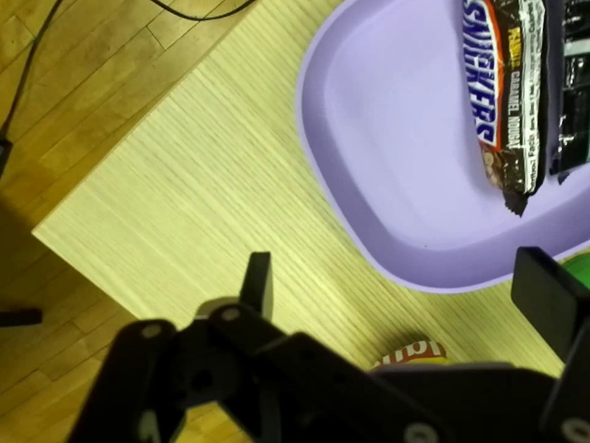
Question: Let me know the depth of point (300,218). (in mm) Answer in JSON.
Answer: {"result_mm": 287}

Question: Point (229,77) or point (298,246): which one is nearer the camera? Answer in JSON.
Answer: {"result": "point (229,77)"}

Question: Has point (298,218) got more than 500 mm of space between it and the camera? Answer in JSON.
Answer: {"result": false}

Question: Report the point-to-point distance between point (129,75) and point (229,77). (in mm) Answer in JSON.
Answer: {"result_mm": 804}

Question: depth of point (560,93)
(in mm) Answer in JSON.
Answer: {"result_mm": 224}

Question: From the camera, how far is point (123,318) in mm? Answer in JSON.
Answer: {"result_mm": 1224}

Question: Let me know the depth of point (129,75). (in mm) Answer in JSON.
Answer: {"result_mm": 957}

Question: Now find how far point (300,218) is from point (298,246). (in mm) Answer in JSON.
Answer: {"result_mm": 20}

